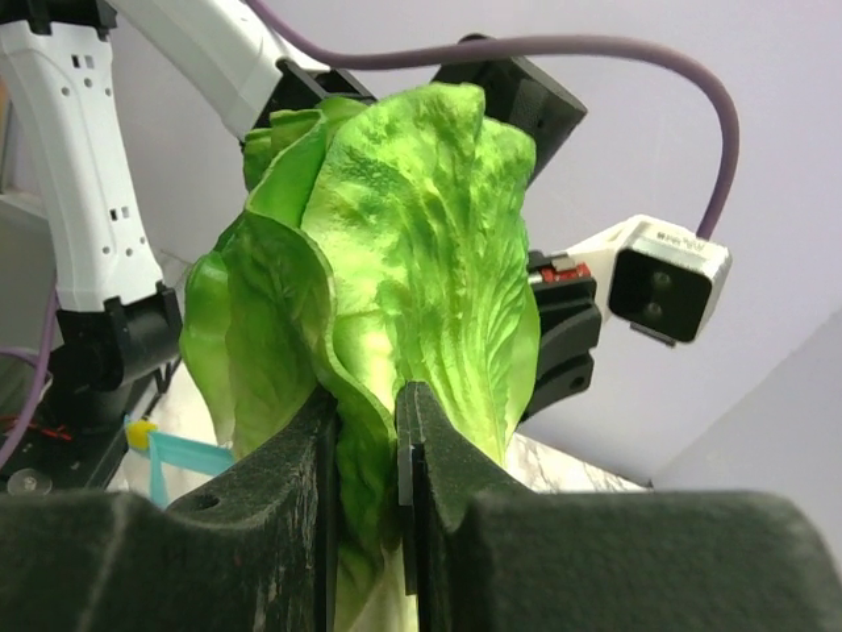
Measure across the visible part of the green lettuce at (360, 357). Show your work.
Physical size ≈ 10.1 cm
Endpoints: (186, 361), (536, 353)
Size in the image = √((536 - 186)² + (361 - 353)²) = 350 px
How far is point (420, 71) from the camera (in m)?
0.615
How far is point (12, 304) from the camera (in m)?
0.568
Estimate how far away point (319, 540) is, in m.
0.087
